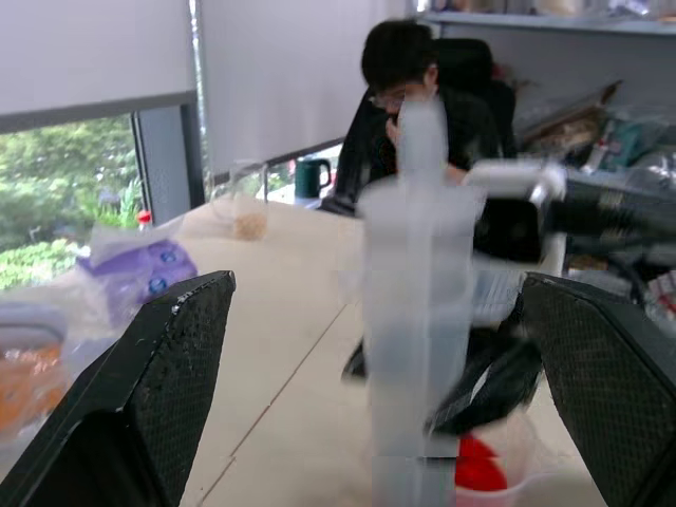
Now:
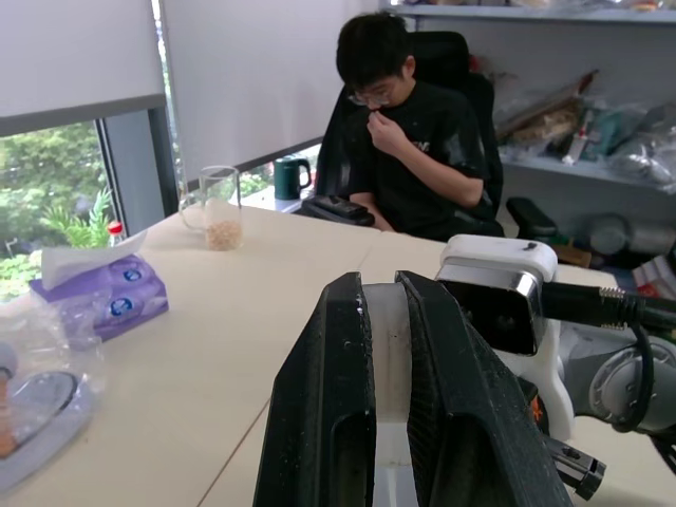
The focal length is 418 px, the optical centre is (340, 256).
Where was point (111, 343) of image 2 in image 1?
hidden
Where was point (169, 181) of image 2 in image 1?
[196, 174]
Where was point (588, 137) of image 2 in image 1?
[609, 148]
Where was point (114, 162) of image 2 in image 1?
[145, 154]
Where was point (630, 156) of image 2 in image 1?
[650, 168]
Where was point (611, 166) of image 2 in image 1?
[630, 177]
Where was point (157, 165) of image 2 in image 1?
[186, 158]
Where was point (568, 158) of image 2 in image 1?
[587, 168]
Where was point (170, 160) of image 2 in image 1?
[198, 153]
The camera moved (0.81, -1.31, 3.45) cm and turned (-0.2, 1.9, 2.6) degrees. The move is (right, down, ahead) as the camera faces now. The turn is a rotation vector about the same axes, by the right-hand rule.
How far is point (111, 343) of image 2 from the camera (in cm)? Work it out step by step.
Same point in image 1: hidden, so can't triangulate
Depth ~ 45.3 cm
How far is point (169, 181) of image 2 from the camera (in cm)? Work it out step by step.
Same point in image 1: (196, 174)
Lens distortion: small
Without the rotation = (196, 174) rotated by (0.2, -1.9, -2.6) degrees = (177, 178)
Disparity in x = 177 - 169 = 8 px, too small to triangulate
Depth ~ 109.2 cm
